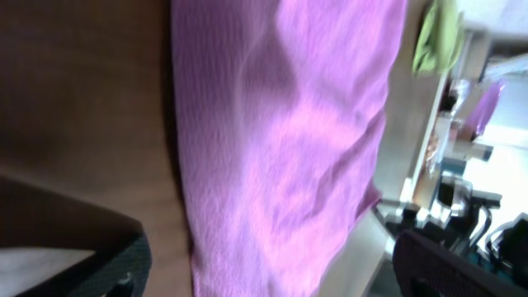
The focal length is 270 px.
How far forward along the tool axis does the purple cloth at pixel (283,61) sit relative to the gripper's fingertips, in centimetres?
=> About 5.2 cm.
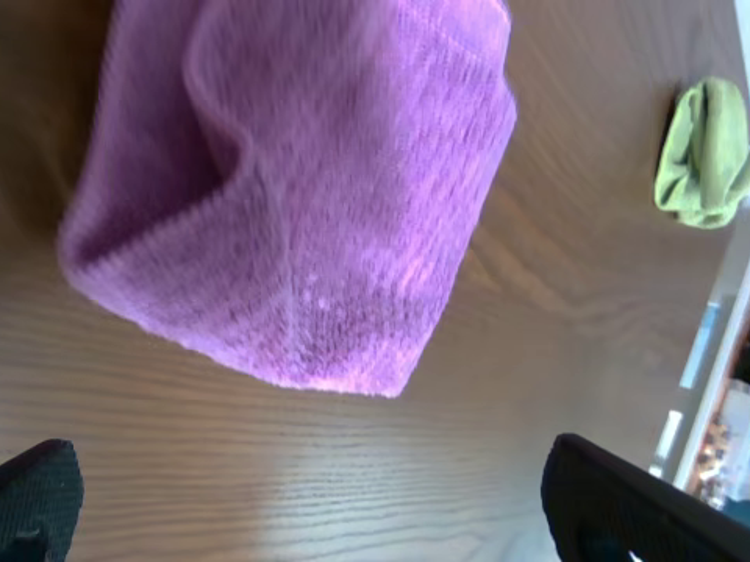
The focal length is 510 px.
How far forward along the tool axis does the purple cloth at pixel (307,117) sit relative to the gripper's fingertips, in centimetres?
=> About 8.5 cm.
